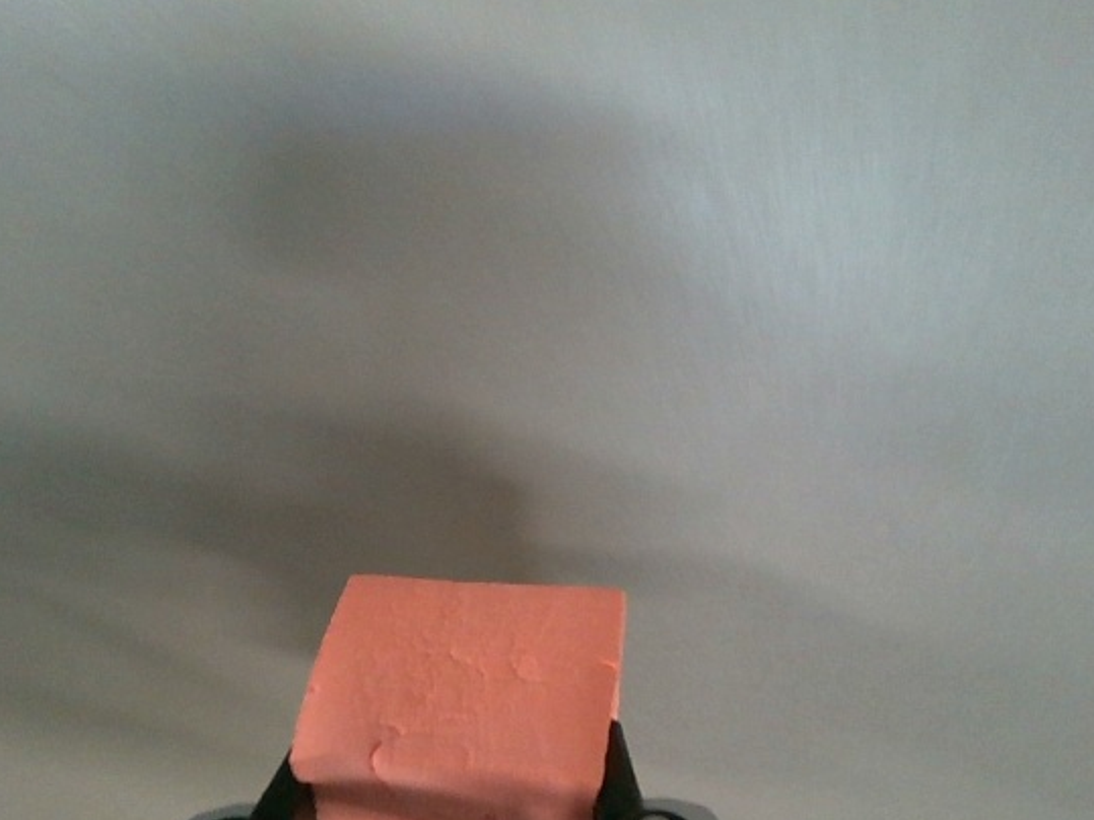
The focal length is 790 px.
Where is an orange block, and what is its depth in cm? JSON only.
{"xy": [461, 701], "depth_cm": 14.0}
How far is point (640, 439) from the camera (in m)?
0.209
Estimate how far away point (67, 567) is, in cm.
23.8
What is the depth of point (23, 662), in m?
0.253
